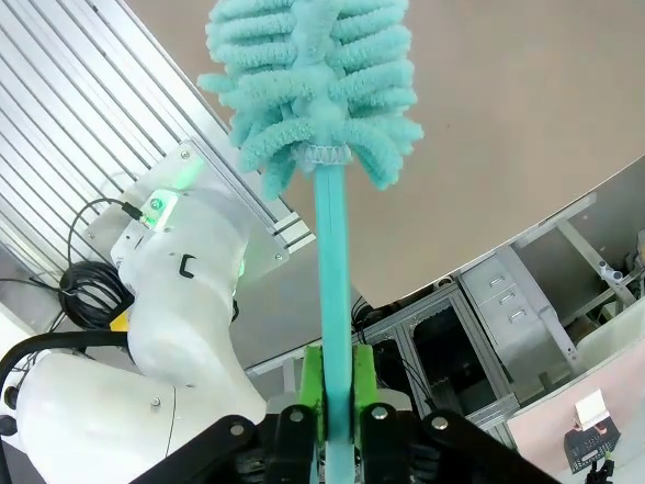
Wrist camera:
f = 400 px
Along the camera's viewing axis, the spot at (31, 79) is 40.0 cm out.
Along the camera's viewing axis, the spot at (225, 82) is 11.8 cm out.
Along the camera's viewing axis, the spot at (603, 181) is 41.1 cm out.
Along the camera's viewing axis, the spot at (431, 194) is 42.1 cm out.
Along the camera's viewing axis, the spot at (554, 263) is 168.6 cm out.
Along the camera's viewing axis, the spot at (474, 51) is 33.2 cm out.
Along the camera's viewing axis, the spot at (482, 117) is 37.1 cm out.
